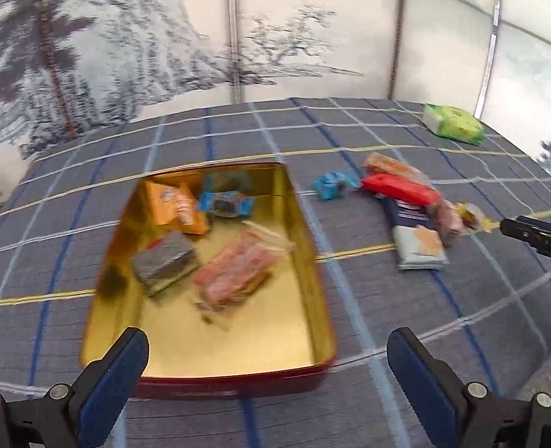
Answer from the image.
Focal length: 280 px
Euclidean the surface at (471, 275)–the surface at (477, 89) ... 105.0 cm
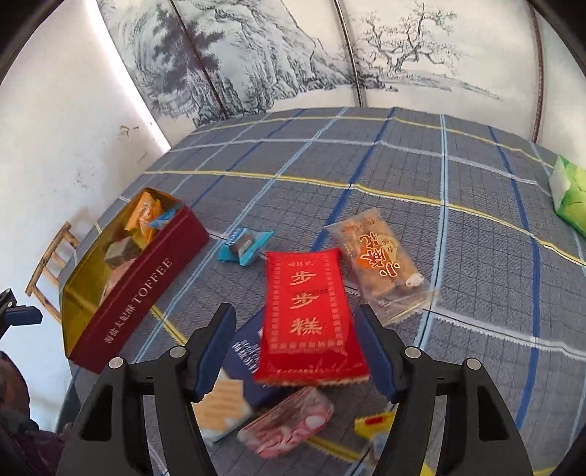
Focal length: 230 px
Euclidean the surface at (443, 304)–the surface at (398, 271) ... 4.4 cm
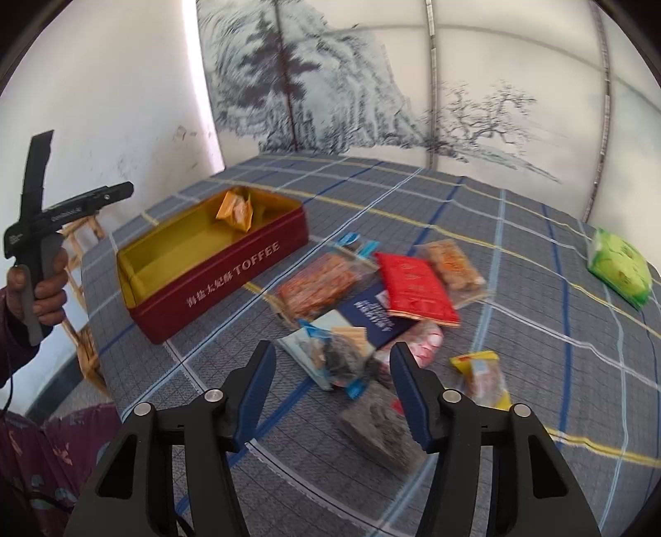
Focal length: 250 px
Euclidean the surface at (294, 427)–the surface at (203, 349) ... 11.5 cm
